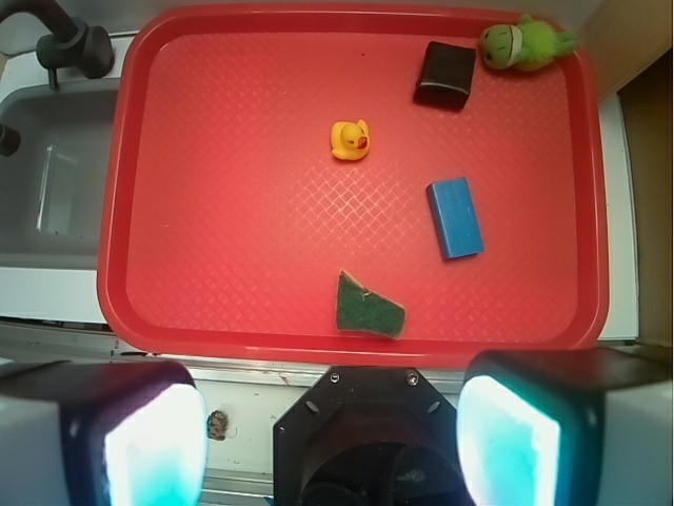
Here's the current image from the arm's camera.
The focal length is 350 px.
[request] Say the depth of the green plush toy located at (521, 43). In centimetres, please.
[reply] 26.1 centimetres.
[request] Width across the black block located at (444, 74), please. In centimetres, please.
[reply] 4.0 centimetres.
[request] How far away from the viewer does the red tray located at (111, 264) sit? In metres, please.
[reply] 0.275 metres.
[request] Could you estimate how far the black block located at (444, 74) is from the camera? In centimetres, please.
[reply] 26.7 centimetres.
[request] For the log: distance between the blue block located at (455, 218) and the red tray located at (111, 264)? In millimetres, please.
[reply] 276 millimetres.
